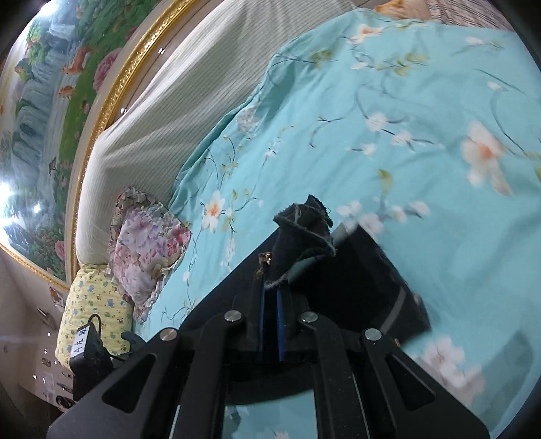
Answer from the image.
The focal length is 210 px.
[request] Which of these two is further from the camera: the spot at (327, 125), the spot at (369, 253)?
[reply] spot at (327, 125)
[request] For the spot at (99, 308) and the spot at (405, 232), which is farther from the camera?
[reply] spot at (99, 308)
[request] Who's farther from the camera here, the spot at (100, 141) or the spot at (399, 252)?
[reply] spot at (100, 141)
[request] How far off is the spot at (224, 227) from the spot at (369, 253) in millimeters? Roughly is fine. Digits only.
[reply] 319
[request] What's the depth to the spot at (224, 227) in millimeters? Roughly is fine. Digits only.
[reply] 417
